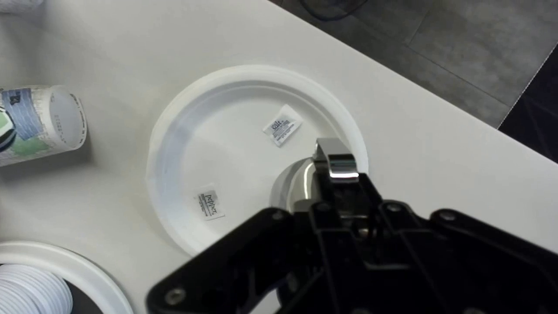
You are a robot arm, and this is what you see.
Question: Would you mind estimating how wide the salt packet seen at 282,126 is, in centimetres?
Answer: 2.4 centimetres.

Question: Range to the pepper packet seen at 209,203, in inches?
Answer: 13.8 inches.

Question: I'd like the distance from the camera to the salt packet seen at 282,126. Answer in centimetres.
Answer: 32.7 centimetres.

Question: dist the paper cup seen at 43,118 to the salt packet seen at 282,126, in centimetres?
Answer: 21.0 centimetres.

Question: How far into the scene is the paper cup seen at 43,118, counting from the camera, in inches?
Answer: 10.6 inches.

